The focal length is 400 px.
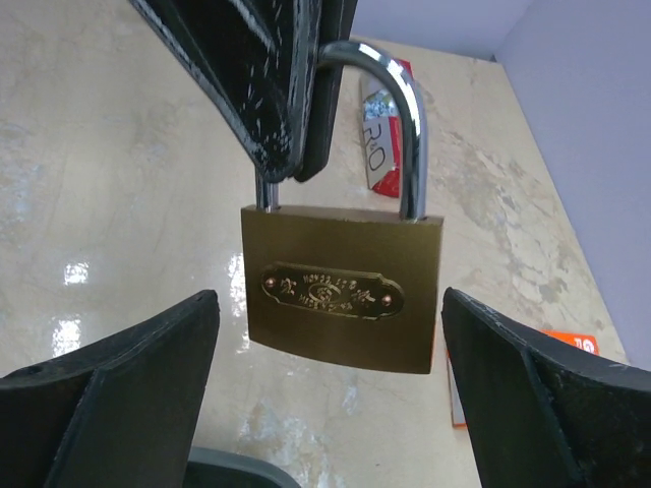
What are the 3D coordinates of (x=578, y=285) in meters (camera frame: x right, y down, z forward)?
(0.306, 0.044, 0.496)

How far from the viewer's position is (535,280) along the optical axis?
0.479m

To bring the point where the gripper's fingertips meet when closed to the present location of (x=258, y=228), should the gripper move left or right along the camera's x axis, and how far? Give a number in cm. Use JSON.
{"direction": "left", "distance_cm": 2.3}

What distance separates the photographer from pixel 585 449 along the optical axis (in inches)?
2.52

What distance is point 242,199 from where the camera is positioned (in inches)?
15.95

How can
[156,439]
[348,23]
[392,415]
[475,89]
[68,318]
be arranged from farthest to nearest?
[475,89] → [392,415] → [68,318] → [348,23] → [156,439]

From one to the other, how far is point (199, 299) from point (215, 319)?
1.6 centimetres

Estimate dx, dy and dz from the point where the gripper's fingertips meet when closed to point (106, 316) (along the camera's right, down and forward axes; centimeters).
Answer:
(-18.3, 3.6, 17.3)

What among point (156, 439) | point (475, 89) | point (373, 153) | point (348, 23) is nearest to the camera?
point (156, 439)

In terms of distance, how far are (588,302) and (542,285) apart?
6.8 cm

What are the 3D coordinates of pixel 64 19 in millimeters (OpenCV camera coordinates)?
(-295, -253, 433)

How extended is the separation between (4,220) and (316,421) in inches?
12.24

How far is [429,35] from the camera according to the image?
0.627 meters

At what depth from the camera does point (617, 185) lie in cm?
48.6

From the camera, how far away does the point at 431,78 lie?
0.586m

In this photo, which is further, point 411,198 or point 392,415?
point 392,415

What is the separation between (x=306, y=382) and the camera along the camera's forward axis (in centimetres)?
34.7

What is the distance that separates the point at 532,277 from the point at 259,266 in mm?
437

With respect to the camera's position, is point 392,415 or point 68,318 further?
point 392,415

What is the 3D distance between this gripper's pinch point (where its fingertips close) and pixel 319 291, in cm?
2.3

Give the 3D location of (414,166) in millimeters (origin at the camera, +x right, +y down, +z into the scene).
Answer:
(23, -24, 113)

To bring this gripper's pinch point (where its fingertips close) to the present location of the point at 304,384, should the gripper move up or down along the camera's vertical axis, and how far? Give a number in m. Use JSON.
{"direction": "down", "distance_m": 0.099}

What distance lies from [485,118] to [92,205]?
51.9 centimetres

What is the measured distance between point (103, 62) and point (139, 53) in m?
0.041

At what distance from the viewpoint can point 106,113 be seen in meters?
0.400

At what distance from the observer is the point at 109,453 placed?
0.078m

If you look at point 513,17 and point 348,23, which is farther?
point 513,17
